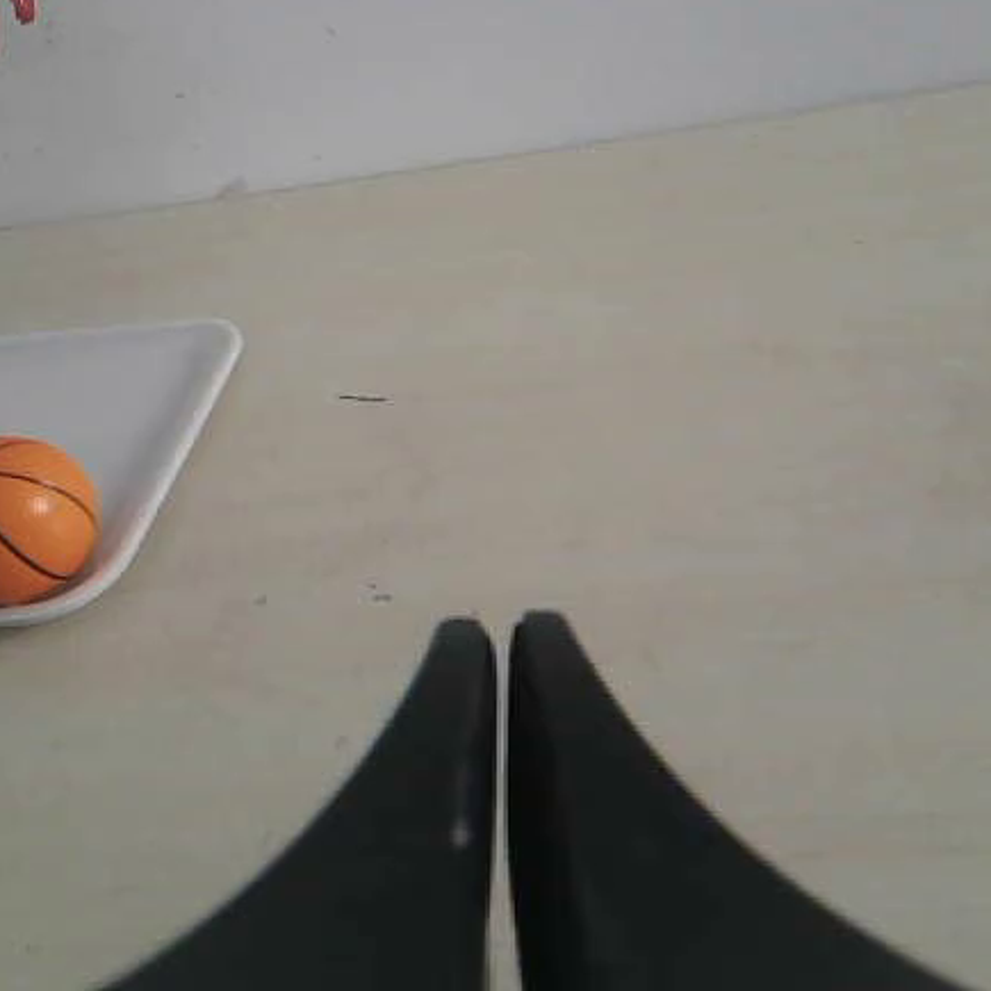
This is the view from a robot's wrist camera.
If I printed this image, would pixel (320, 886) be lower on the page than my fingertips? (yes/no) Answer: Yes.
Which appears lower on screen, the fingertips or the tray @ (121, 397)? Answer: The fingertips.
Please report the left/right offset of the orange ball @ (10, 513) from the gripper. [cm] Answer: left 16.0
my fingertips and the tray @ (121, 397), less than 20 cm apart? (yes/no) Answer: No.
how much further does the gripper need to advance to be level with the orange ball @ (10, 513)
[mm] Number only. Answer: 240
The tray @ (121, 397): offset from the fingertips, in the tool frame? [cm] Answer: left 16.8 / down 10.7 / forward 38.2
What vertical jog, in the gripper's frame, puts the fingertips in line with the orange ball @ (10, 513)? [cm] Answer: down 9.6
